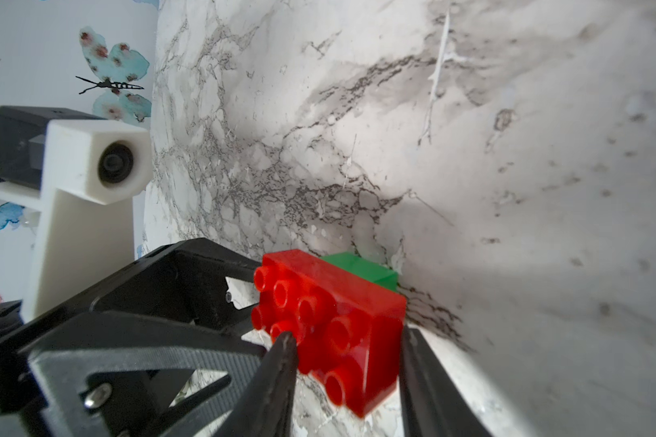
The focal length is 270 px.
the lime green brick seen at [355, 262] lateral offset from jaws (centimetres; use signs: + is right):
0.5
the lime green brick seen at [355, 262] depth along approach from the gripper tips (centimetres):
3.4
